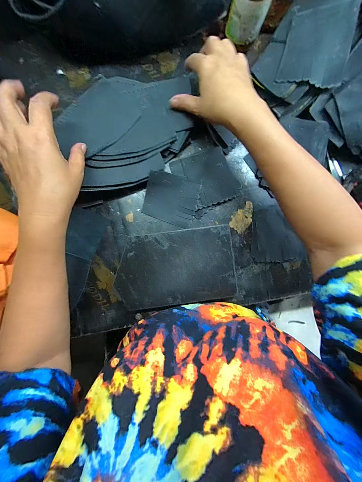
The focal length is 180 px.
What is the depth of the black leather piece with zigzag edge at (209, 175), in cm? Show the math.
Edge pixels: (191, 154), (220, 204)
Physical span ≈ 10.5 cm
Span in pixels = √((220 − 191)² + (204 − 154)²) = 58 px
Distance = focal length × physical span ÷ span in pixels = 180 × 10.5 ÷ 58 = 32.6 cm
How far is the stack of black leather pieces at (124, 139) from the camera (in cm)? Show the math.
Edge pixels: (55, 125), (193, 125)
Physical span ≈ 22.5 cm
Span in pixels = 193 − 55 = 138 px
Distance = focal length × physical span ÷ span in pixels = 180 × 22.5 ÷ 138 = 29.3 cm
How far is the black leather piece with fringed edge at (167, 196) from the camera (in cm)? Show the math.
Edge pixels: (145, 191), (197, 205)
Physical span ≈ 9.7 cm
Span in pixels = √((197 − 145)² + (205 − 191)²) = 54 px
Distance = focal length × physical span ÷ span in pixels = 180 × 9.7 ÷ 54 = 32.3 cm
